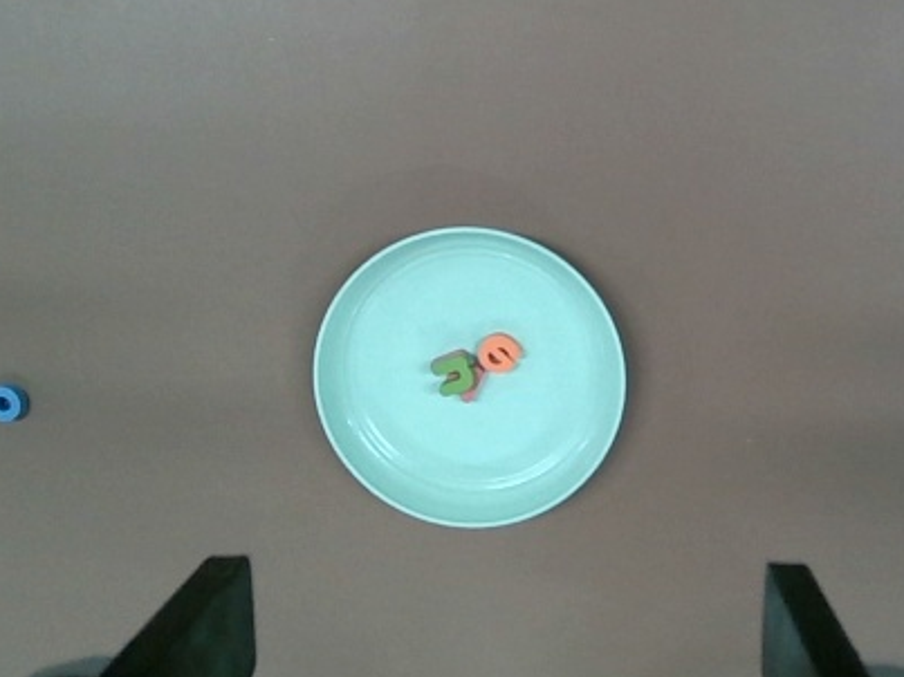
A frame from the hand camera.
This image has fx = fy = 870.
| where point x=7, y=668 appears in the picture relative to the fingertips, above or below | Below |
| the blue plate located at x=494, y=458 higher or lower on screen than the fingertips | Higher |
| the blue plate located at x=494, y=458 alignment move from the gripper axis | Left by 3.8 centimeters, down by 11.8 centimeters |
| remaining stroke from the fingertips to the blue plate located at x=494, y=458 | 40.9 centimeters |
